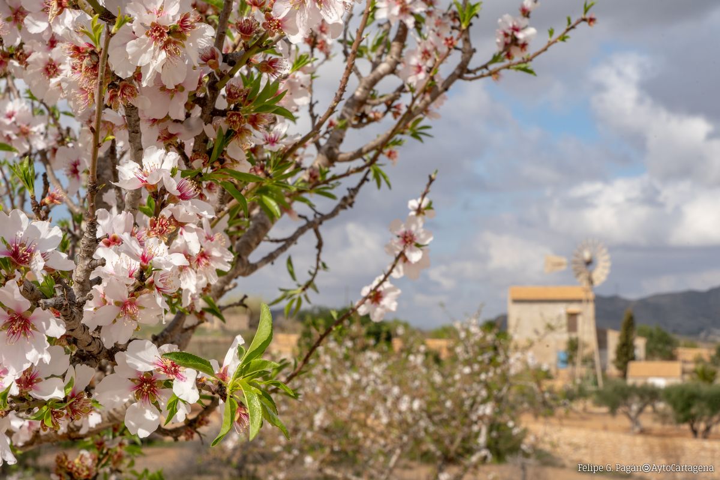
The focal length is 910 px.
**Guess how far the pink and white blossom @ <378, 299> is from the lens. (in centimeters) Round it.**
approximately 66 cm

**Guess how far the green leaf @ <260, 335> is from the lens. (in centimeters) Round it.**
approximately 59 cm

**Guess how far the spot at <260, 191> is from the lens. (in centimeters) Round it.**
approximately 62 cm

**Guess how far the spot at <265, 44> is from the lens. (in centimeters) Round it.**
approximately 60 cm

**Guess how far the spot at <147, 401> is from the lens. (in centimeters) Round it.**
approximately 59 cm

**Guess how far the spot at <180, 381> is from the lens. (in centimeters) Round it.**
approximately 59 cm

